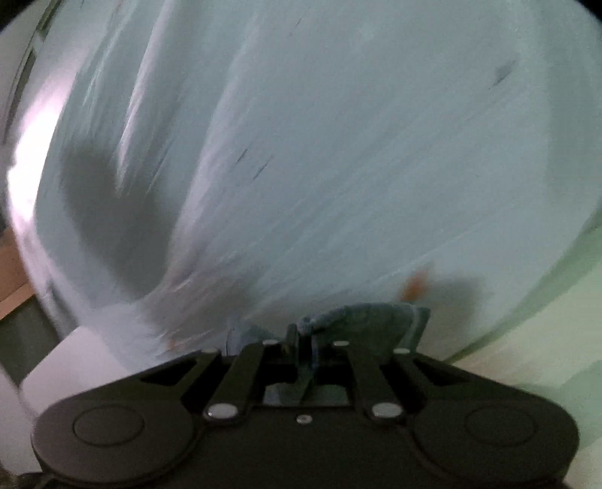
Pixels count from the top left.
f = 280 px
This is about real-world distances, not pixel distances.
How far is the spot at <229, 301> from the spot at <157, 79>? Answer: 31.9 centimetres.
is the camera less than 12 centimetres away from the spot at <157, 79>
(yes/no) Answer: No.
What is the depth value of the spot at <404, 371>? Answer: 7.4 centimetres.
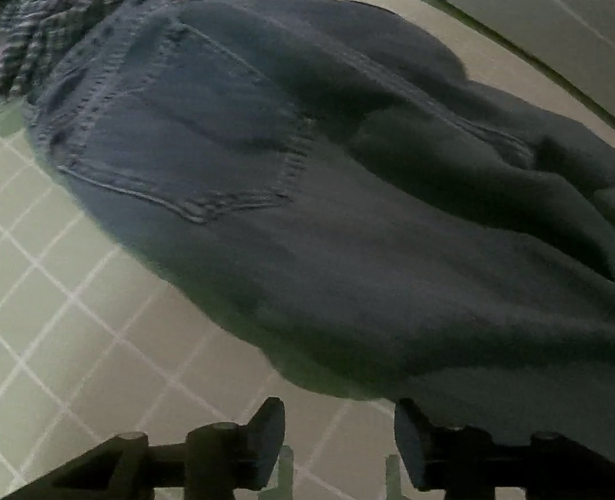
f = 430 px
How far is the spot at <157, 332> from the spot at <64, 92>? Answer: 18.6 centimetres.
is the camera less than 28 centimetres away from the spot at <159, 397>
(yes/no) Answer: Yes.
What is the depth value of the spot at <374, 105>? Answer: 23.4 centimetres.
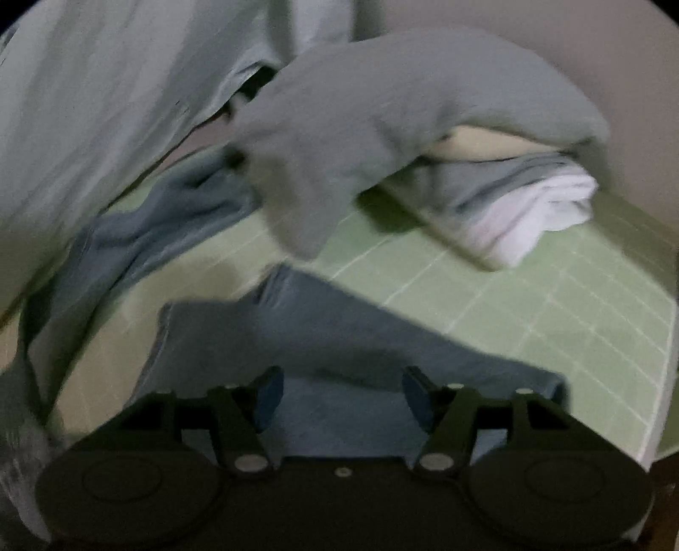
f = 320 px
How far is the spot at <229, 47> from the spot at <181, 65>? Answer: 8.3 centimetres.
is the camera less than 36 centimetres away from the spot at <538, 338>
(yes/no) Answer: Yes.
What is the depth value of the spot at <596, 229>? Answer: 25.6 centimetres.
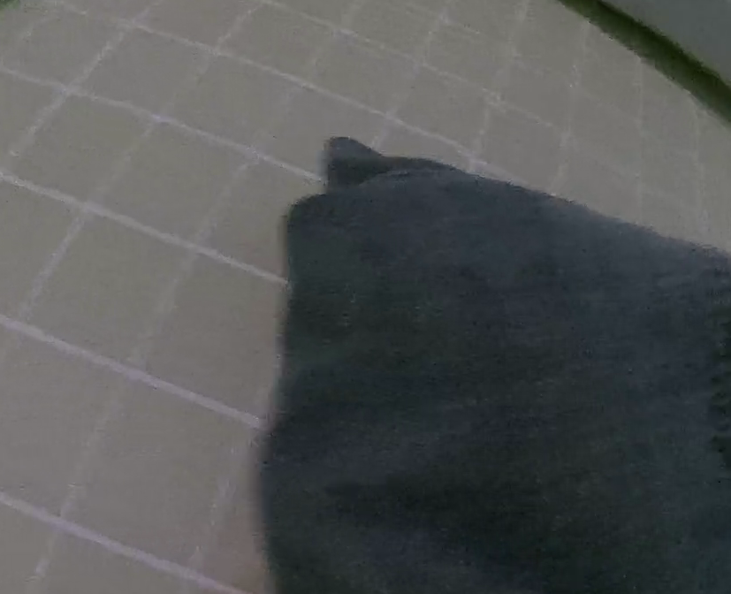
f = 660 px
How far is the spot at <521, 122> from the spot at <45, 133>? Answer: 19.6 centimetres.
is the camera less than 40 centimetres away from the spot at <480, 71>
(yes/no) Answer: Yes.
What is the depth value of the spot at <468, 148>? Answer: 26.3 centimetres.
